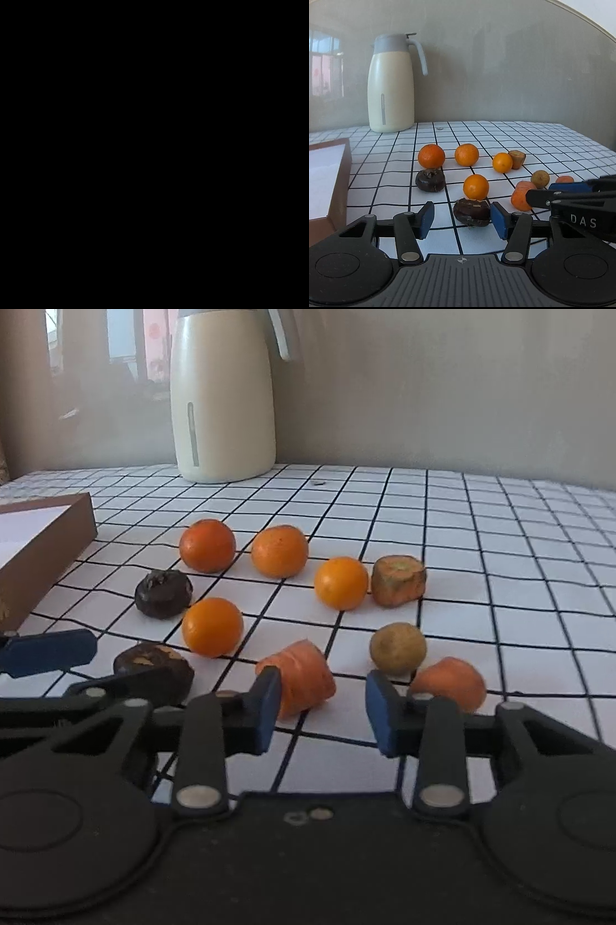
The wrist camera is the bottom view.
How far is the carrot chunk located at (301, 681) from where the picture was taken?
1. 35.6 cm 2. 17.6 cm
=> 2
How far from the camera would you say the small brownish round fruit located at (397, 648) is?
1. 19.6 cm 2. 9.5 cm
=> 1
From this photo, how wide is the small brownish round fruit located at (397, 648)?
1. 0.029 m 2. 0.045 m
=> 1
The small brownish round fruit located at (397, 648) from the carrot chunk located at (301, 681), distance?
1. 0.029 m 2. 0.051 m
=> 2
